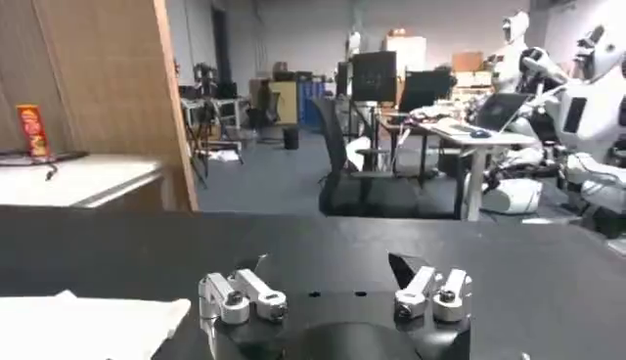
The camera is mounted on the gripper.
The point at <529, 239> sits 552 millimetres from the camera.
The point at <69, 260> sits 520 millimetres from the camera.
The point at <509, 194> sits 2506 millimetres from the camera.
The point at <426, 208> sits 2855 millimetres from the camera.
